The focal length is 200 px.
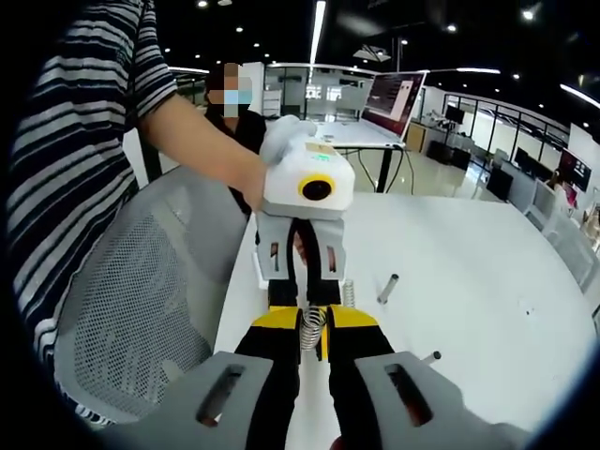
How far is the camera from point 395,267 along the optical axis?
32.6 centimetres

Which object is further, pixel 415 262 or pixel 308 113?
pixel 308 113

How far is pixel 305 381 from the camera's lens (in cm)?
17.3

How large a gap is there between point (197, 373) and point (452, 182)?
4337 mm

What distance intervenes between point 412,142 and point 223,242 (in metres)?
5.463

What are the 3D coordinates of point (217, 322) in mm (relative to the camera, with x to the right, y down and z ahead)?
(-139, 156, 259)

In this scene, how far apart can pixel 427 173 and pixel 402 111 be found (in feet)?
11.652

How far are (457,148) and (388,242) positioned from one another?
5.211 m

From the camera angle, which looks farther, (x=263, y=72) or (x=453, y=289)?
(x=263, y=72)

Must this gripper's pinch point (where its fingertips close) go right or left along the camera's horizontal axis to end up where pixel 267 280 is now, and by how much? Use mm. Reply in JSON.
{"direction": "left", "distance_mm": 36}

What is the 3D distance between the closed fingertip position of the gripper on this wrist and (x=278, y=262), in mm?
53

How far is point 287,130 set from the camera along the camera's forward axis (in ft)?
0.489

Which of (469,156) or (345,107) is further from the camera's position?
(345,107)

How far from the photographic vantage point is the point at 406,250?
36.2 cm

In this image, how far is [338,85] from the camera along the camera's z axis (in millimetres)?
4486

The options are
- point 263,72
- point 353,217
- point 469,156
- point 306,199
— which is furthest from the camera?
point 263,72

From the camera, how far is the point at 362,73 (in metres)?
4.203

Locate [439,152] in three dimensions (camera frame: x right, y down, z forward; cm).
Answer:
(330.4, -174.4, 396.7)

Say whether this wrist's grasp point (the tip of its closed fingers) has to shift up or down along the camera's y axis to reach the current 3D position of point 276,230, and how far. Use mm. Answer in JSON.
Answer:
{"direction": "up", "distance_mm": 55}

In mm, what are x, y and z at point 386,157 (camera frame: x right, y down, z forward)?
(325, -262, 740)

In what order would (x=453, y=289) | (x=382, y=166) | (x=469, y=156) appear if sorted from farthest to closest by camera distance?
(x=469, y=156), (x=382, y=166), (x=453, y=289)

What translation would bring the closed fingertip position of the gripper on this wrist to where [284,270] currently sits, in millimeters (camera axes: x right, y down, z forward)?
(-23, -22, 34)

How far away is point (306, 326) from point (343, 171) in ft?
0.364

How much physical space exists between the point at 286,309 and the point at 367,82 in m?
5.988

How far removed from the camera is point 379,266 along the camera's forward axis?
0.328 m

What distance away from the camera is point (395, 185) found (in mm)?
2743

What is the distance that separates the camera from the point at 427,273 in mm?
311
